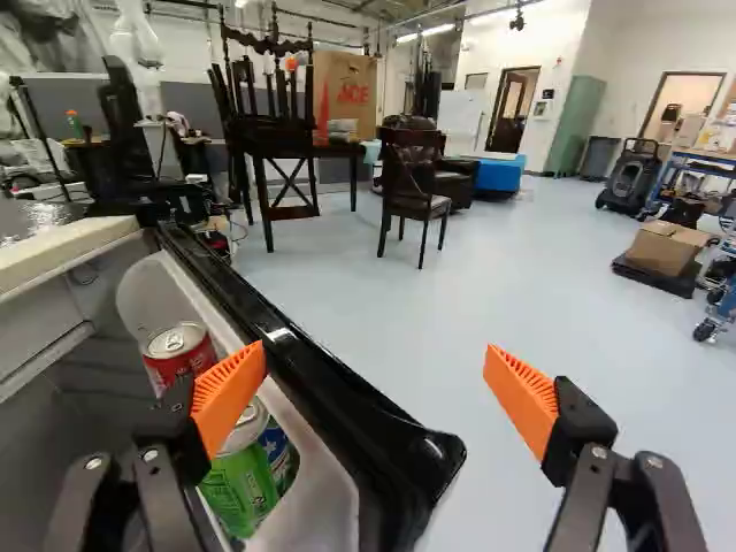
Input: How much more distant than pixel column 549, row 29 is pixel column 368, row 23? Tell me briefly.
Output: 1.64 m, approximately.
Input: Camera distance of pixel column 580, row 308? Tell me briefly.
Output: It's about 1.69 m away.
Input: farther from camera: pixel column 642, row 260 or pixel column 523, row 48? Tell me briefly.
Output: It would be pixel column 523, row 48.
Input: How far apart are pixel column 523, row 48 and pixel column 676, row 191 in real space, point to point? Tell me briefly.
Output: That's roughly 4.45 m.
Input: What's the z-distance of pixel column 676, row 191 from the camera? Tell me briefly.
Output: The depth is 3.29 m.
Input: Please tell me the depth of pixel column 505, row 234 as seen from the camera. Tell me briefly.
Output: Estimated at 2.80 m.
